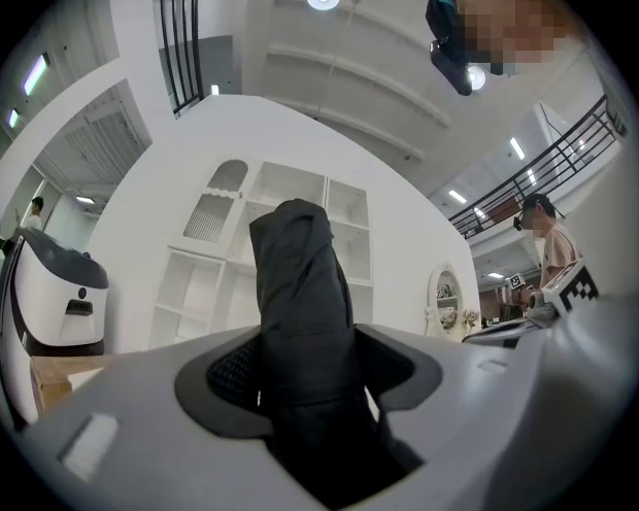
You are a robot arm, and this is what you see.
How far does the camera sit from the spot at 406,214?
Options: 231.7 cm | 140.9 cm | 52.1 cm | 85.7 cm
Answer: 140.9 cm
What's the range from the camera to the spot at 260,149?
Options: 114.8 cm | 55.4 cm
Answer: 114.8 cm
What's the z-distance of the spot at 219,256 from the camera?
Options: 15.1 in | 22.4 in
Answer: 22.4 in
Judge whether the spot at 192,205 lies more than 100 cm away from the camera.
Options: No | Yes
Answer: No
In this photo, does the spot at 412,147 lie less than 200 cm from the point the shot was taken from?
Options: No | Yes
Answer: No
